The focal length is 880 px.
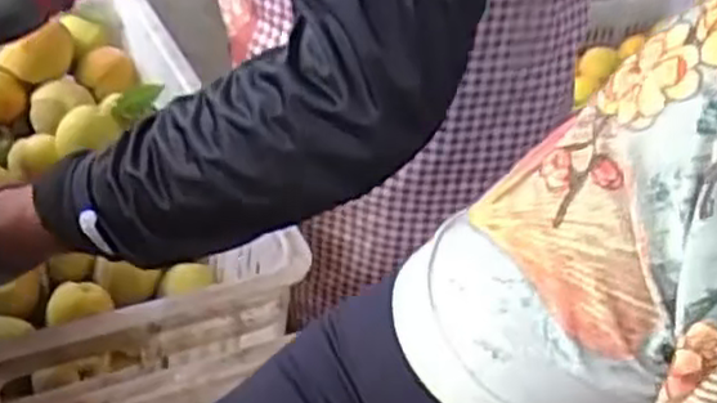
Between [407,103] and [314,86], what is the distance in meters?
0.045

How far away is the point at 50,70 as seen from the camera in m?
0.891

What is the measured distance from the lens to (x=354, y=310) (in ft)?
1.056

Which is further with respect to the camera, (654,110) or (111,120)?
(111,120)

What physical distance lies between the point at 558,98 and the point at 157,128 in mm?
330

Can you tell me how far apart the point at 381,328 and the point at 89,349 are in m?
0.302

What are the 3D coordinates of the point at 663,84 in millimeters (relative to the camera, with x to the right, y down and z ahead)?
(84, -33, 261)

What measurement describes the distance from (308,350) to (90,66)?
64.3 cm

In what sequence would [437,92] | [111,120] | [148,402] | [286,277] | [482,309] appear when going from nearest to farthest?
[482,309] → [437,92] → [148,402] → [286,277] → [111,120]

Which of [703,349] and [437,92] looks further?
[437,92]

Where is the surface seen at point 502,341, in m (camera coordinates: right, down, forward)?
(0.043, 0.043, 0.277)

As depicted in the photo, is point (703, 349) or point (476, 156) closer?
point (703, 349)

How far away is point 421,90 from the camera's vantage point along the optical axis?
432mm

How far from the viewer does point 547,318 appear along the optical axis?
0.883 feet

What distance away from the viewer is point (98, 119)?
78.7 cm

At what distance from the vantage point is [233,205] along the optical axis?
0.462m

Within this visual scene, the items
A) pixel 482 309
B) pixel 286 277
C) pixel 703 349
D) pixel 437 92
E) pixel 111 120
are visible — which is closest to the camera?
pixel 703 349

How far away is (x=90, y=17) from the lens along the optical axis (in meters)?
0.937

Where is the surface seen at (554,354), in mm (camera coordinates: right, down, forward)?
(56, 45, 269)

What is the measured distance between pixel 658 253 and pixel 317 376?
0.124 meters

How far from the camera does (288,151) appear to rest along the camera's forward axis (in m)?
0.438

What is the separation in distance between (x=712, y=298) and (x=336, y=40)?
0.221 meters

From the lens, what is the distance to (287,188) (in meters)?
0.460
